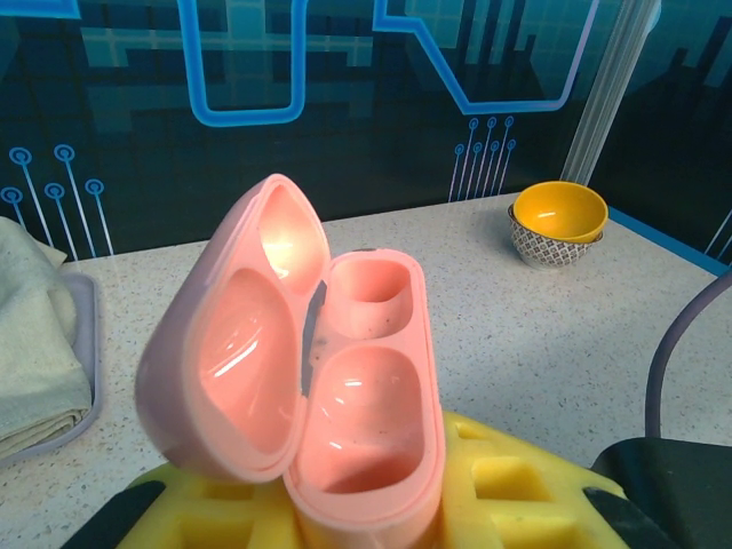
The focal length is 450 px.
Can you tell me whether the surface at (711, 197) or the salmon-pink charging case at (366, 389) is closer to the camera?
The salmon-pink charging case at (366, 389).
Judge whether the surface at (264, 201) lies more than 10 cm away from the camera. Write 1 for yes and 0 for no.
0
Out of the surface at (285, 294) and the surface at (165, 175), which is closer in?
The surface at (285, 294).
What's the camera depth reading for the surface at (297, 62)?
51.3 cm.
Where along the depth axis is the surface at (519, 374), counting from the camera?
42.3 cm.
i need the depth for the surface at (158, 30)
43.5 cm.
